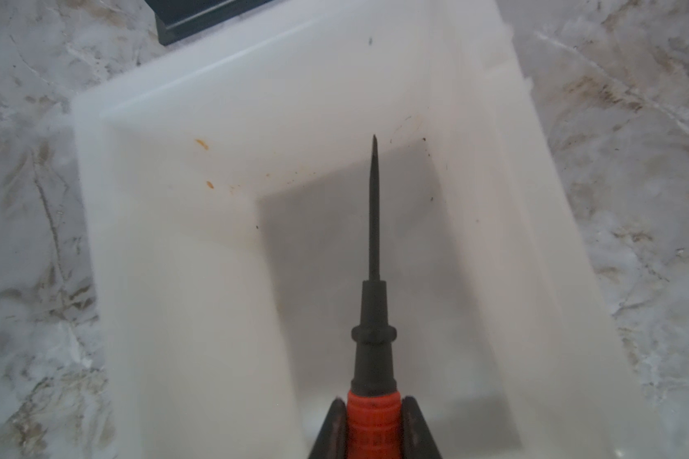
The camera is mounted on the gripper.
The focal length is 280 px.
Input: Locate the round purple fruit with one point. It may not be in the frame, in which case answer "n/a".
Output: n/a
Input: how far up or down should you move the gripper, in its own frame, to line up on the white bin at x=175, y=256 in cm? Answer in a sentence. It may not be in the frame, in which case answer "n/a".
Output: Viewed through the wrist-mounted camera, the white bin at x=175, y=256 is displaced vertically from the gripper's boresight by 4.7 cm up.
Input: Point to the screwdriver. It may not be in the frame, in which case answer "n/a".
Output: x=373, y=341
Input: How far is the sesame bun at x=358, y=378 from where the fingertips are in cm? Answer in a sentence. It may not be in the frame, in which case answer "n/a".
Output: n/a
